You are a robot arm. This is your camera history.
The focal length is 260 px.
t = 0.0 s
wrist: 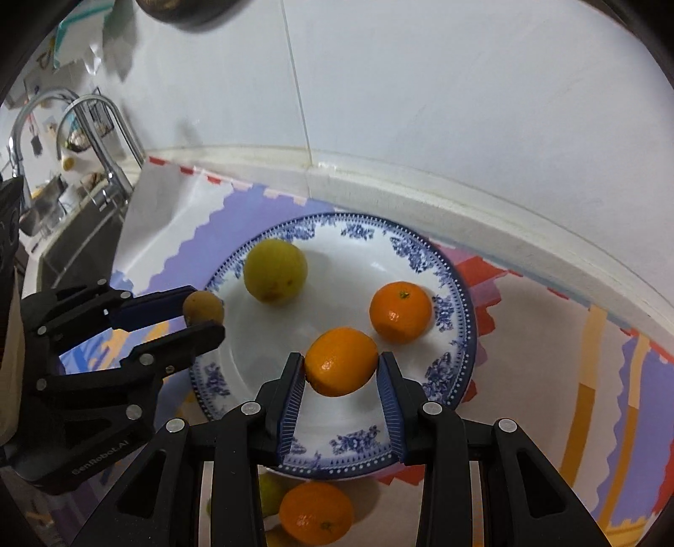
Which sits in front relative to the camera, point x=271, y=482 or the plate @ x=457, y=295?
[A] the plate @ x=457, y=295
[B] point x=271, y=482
[B] point x=271, y=482
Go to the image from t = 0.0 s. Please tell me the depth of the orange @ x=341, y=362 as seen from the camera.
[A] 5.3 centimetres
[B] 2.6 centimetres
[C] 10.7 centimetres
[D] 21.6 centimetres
[C] 10.7 centimetres
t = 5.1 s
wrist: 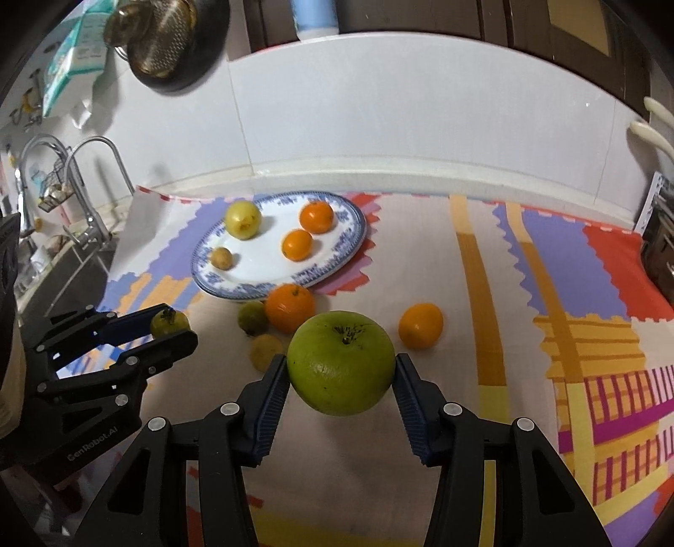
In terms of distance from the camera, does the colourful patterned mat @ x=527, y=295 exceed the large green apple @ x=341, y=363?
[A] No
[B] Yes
[B] Yes
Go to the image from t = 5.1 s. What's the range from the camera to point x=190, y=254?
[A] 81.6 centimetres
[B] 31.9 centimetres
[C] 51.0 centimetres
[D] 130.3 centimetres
[B] 31.9 centimetres
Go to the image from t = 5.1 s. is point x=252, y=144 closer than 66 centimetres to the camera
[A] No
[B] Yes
[B] Yes
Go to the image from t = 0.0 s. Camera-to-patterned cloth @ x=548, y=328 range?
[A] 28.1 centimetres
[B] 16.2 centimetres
[B] 16.2 centimetres
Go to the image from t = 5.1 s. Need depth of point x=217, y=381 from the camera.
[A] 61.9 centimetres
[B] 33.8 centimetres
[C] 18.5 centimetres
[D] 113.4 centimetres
[C] 18.5 centimetres
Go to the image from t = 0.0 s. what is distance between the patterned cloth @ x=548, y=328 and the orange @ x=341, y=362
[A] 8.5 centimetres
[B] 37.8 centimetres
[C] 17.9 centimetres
[C] 17.9 centimetres
